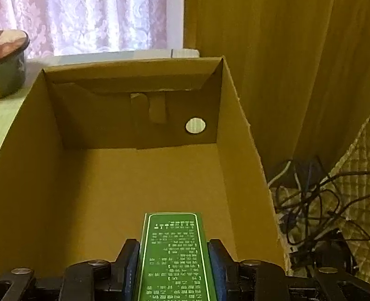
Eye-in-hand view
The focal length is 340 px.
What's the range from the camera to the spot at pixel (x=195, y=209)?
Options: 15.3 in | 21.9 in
15.3 in

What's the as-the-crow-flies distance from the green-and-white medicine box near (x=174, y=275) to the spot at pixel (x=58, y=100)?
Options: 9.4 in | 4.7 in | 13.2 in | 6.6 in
13.2 in

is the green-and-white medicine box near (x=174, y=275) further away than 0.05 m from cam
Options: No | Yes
Yes

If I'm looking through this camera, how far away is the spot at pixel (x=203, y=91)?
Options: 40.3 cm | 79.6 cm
40.3 cm

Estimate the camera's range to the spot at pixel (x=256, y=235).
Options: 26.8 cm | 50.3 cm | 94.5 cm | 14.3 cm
26.8 cm

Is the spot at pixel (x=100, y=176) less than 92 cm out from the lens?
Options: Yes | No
Yes

